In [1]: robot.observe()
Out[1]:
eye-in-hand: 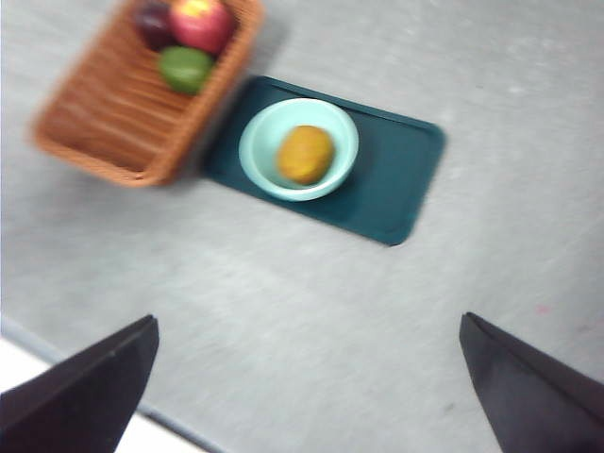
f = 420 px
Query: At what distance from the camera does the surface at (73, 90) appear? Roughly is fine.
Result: 53 cm
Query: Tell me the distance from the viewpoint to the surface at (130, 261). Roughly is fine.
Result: 49 cm
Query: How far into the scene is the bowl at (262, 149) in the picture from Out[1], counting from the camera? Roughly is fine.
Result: 48 cm
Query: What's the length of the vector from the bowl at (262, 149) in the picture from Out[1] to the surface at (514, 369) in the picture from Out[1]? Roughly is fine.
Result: 42 cm
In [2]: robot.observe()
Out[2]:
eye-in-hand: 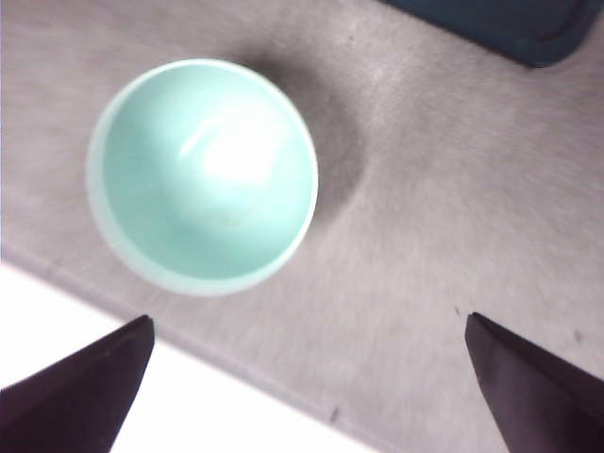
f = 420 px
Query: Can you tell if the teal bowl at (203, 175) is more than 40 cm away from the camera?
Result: nope
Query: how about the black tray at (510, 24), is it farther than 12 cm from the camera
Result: yep
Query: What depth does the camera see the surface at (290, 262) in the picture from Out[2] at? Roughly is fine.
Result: 28 cm
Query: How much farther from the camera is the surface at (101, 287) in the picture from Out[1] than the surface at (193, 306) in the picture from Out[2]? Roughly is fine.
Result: 19 cm
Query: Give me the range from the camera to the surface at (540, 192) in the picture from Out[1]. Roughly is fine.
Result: 46 cm
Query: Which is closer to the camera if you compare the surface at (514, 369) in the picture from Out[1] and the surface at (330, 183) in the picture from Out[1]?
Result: the surface at (514, 369) in the picture from Out[1]
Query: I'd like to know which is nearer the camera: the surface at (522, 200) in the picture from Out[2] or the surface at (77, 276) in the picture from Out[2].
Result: the surface at (522, 200) in the picture from Out[2]
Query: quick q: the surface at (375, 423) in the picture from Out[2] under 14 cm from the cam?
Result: nope
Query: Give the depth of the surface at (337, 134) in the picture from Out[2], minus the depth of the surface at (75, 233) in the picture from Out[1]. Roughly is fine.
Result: -25 cm
